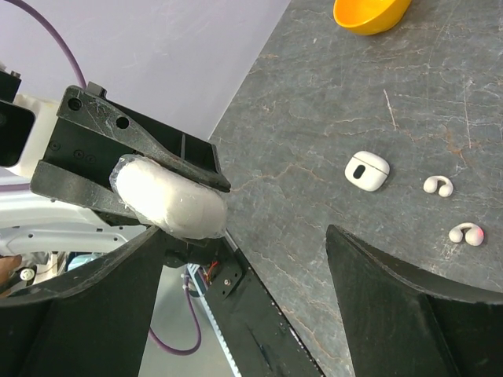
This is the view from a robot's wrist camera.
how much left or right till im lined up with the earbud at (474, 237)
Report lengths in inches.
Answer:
right by 8.5
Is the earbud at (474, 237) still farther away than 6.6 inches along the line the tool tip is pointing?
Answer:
No.
